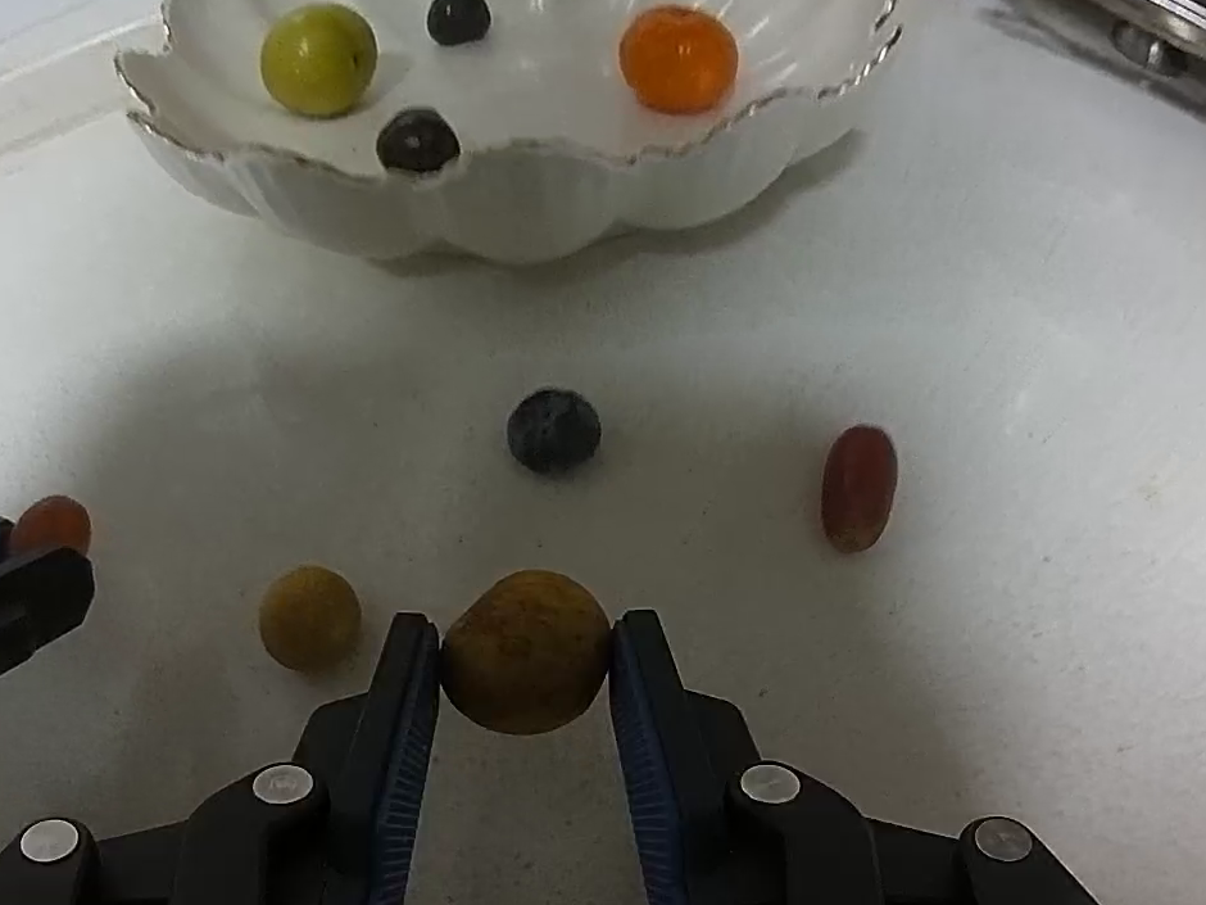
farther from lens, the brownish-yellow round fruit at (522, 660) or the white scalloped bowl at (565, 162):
the white scalloped bowl
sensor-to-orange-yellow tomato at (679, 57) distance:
0.26 m
